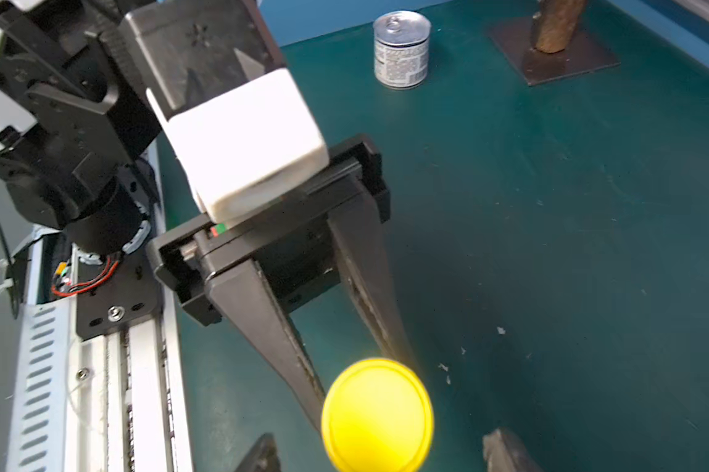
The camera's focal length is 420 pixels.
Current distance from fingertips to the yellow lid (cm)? about 2.3 centimeters
